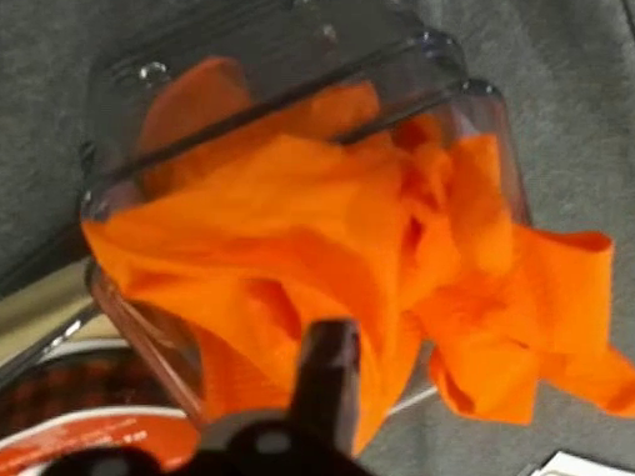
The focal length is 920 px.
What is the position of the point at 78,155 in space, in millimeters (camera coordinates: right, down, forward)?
(-73, -26, 299)

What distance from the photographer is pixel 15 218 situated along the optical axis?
1.011ft

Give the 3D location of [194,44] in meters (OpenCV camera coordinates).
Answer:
(-0.035, -0.057, 0.278)

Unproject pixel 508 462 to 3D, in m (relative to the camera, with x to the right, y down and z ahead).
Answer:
(0.100, 0.118, 0.471)

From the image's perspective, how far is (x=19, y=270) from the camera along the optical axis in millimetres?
319

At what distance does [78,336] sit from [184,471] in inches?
7.61

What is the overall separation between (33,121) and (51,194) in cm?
2.7

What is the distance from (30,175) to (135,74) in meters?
0.051

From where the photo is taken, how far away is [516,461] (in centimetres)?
47.1

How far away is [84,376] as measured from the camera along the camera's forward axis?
0.981 feet

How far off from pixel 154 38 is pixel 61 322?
0.304 feet

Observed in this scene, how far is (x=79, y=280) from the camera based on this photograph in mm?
302

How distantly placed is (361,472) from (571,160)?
0.881 ft

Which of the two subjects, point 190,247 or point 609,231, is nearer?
point 190,247

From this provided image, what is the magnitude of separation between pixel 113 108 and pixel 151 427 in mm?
102

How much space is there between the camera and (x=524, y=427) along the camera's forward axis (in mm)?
456

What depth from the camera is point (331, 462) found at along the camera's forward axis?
0.362 ft

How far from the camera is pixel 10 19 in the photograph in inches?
10.59

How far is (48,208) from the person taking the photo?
0.309 m
